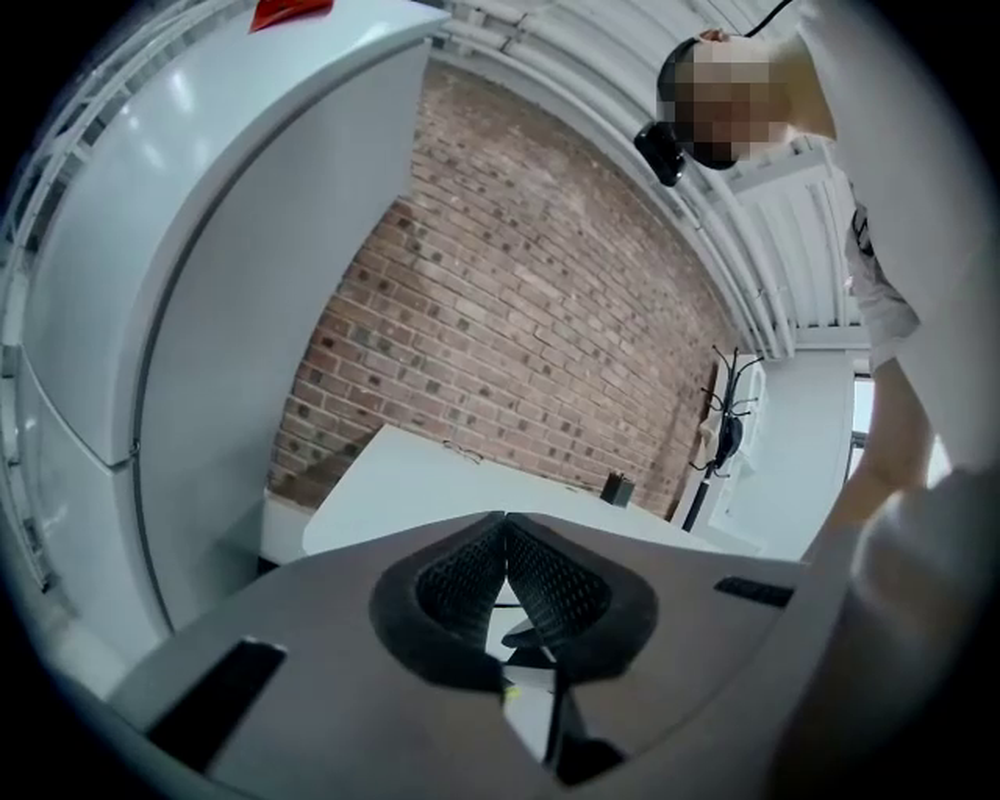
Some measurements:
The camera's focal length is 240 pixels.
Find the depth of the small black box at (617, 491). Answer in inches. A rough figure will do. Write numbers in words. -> thirty-five inches
